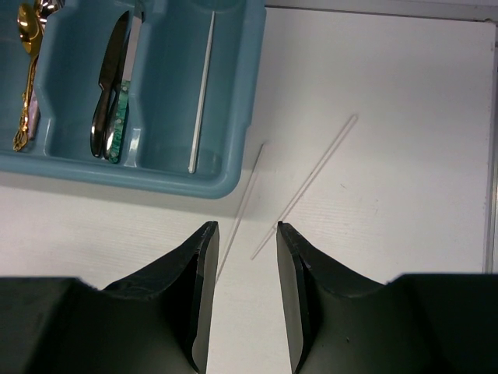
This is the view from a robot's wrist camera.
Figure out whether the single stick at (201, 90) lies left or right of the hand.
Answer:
The single stick at (201, 90)? left.
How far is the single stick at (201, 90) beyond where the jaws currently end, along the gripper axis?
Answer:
It's 28.9 cm.
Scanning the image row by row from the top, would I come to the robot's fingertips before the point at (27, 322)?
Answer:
Yes.
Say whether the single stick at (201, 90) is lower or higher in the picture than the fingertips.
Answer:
The single stick at (201, 90) is higher in the picture.
